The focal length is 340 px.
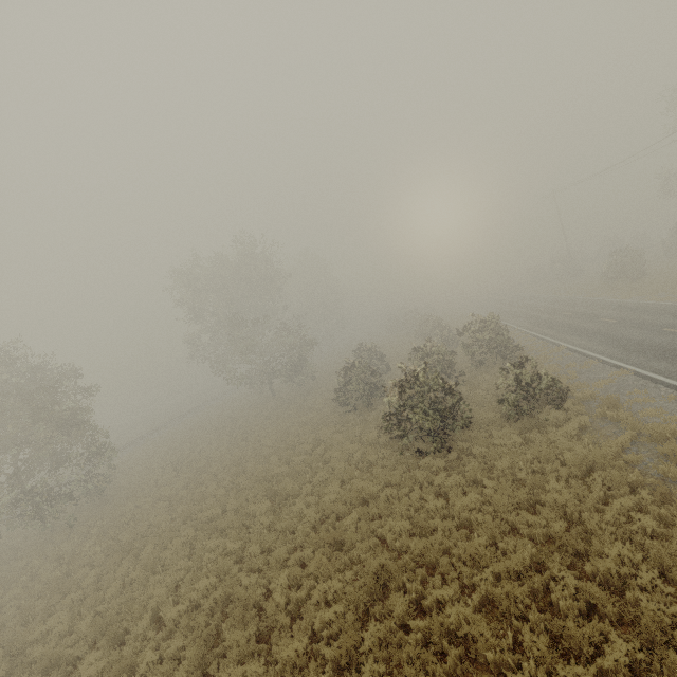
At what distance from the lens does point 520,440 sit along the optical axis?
1224 cm

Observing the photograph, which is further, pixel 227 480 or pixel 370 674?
pixel 227 480

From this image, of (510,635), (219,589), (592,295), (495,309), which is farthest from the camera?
(495,309)

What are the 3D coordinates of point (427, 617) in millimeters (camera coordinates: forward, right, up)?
(7164, 1892, -5899)

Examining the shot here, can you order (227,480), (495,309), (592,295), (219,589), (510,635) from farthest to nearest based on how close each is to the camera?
(495,309)
(592,295)
(227,480)
(219,589)
(510,635)

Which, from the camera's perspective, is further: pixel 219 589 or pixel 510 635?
pixel 219 589

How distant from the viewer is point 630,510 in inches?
324

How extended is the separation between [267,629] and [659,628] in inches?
323

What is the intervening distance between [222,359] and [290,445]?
751 inches

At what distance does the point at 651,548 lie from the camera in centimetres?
709

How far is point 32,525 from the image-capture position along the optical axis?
1883 cm

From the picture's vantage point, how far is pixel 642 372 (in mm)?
14195

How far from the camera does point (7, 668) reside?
10.4 m

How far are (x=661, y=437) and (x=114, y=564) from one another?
803 inches

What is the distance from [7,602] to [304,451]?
45.5 feet

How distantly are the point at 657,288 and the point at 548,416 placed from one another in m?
21.4

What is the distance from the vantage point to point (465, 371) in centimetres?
2308

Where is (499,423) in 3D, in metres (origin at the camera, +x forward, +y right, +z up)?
(14.33, 6.83, -3.60)

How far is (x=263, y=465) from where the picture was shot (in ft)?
61.7

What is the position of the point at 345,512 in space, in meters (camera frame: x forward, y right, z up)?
(12.23, 0.25, -6.29)

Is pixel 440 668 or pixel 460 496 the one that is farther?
pixel 460 496
